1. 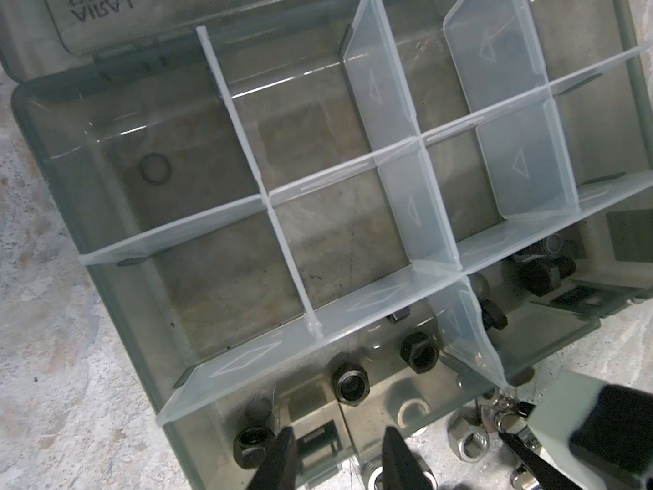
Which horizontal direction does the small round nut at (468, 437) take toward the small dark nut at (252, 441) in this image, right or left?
left
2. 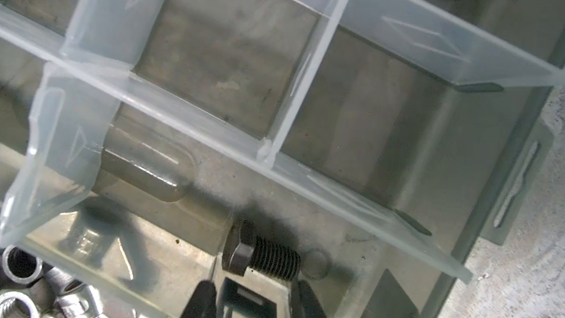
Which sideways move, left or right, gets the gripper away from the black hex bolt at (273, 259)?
left
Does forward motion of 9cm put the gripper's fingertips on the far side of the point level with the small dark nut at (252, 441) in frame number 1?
yes
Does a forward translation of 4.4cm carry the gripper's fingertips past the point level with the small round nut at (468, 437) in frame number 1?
no
